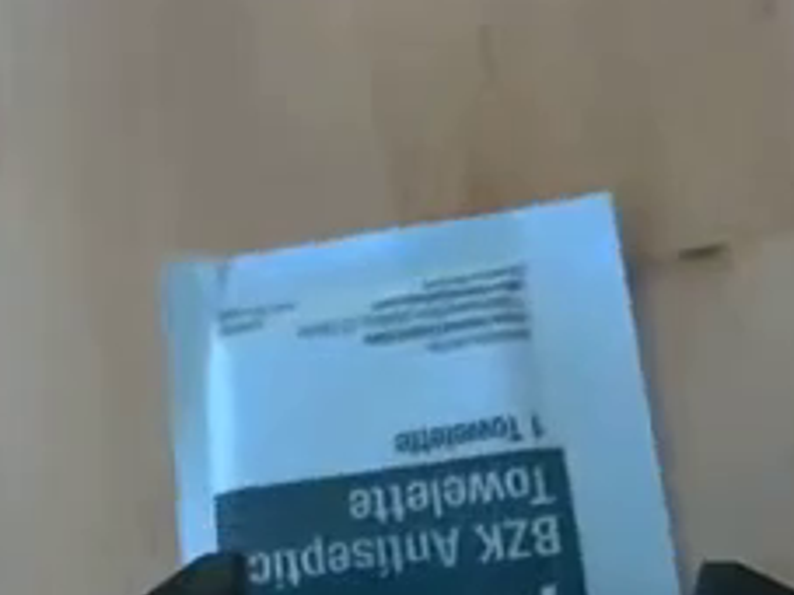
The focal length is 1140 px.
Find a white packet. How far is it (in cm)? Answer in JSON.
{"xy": [407, 369], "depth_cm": 11.8}
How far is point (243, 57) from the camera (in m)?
0.132
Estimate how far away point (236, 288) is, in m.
0.124
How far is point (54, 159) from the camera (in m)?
0.133
